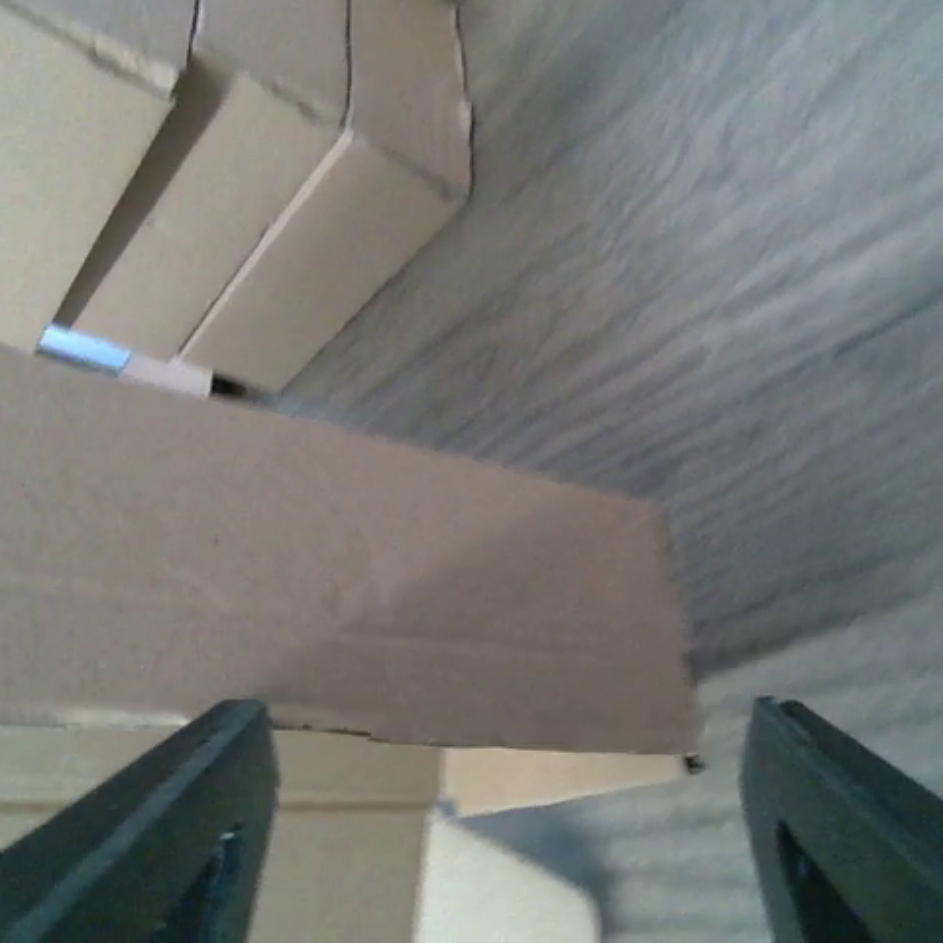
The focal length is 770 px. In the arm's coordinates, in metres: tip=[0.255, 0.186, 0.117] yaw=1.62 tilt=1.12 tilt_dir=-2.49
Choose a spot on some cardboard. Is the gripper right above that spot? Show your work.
Cardboard: pixel (311, 541)
Where the gripper would land: (900, 765)
Gap right in the image ≈ -0.032 m
Gap up in the image ≈ 0.032 m
Image right, in the arm's axes = (cos(yaw), sin(yaw)) = (cos(1.62), sin(1.62)) = (-0.049, 0.999)
Image up, in the arm's axes = (-sin(yaw), cos(yaw)) = (-0.999, -0.049)
Move = gap right · image right + gap up · image up = -0.032 · (-0.049, 0.999) + 0.032 · (-0.999, -0.049) = (-0.030, -0.034) m
Target = tip + move = (0.255, 0.186) + (-0.030, -0.034) = (0.225, 0.152) m
Distance to move = √((-0.030)² + (-0.034)²) = 0.045 m
Lined up (within 0.02 m)? 0.045 ≥ 0.02, so no
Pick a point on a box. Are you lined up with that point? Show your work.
Box: pixel (61, 87)
Where the gripper would land: (900, 765)
Gap right in the image ≈ -0.166 m
Gap up in the image ≈ 0.217 m
Image right, in the arm's axes = (cos(yaw), sin(yaw)) = (cos(1.62), sin(1.62)) = (-0.049, 0.999)
Image up, in the arm's axes = (-sin(yaw), cos(yaw)) = (-0.999, -0.049)
Move = gap right · image right + gap up · image up = -0.166 · (-0.049, 0.999) + 0.217 · (-0.999, -0.049) = (-0.209, -0.176) m
Target = tip + move = (0.255, 0.186) + (-0.209, -0.176) = (0.046, 0.010) m
Distance to move = √((-0.209)² + (-0.176)²) = 0.273 m
Lined up (within 0.02 m)? 0.273 ≥ 0.02, so no
